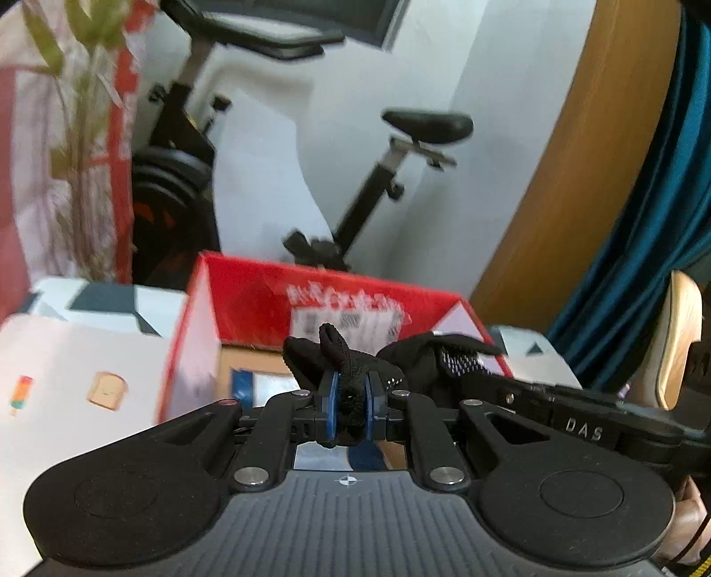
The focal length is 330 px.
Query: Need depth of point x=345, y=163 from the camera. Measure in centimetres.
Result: 108.5 centimetres
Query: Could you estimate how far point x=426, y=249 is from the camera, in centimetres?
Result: 109.8 centimetres
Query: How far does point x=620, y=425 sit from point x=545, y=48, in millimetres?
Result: 920 millimetres
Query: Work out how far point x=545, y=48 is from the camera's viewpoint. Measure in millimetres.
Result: 554 millimetres
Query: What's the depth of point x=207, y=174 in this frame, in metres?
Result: 0.743 metres
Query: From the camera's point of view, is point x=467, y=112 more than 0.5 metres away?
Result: yep
